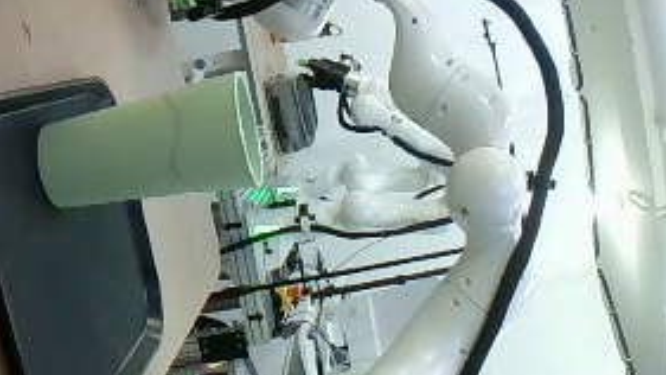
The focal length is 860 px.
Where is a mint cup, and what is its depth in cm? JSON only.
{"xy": [190, 141], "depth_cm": 59.9}
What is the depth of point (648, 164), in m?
4.075
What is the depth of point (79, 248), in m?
0.678
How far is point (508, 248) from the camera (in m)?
0.995
